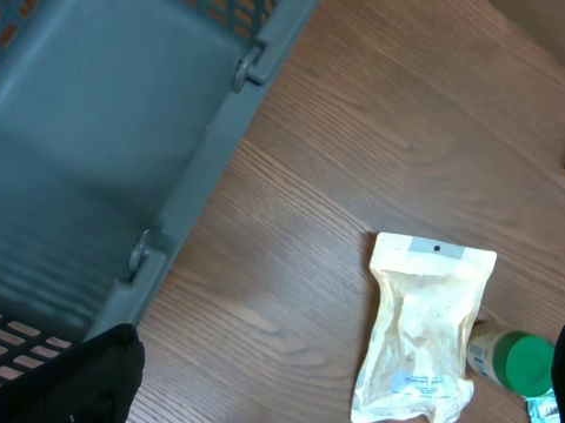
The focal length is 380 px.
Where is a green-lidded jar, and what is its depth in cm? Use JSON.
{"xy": [510, 354], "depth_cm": 41.0}
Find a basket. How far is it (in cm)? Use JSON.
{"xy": [110, 89], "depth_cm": 40.5}
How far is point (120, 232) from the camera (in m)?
0.396
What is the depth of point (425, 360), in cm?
44.4
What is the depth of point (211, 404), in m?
0.422
